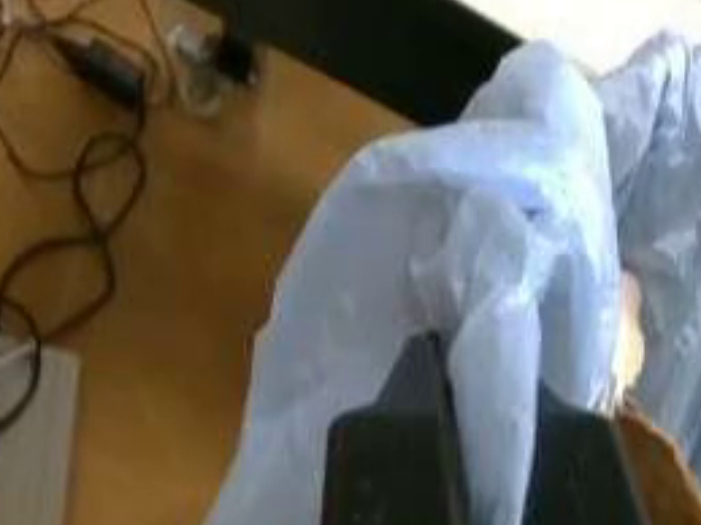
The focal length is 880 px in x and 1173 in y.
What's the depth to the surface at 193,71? 137.7 cm, roughly.
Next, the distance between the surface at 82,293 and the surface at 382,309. It's about 106.9 cm.
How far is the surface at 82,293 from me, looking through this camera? The depth is 115.1 cm.
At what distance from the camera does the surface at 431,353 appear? I'd say 12.4 cm.
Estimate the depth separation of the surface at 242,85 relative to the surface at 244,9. 108.6 cm farther.
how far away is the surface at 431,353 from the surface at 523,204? The distance is about 2.2 cm.
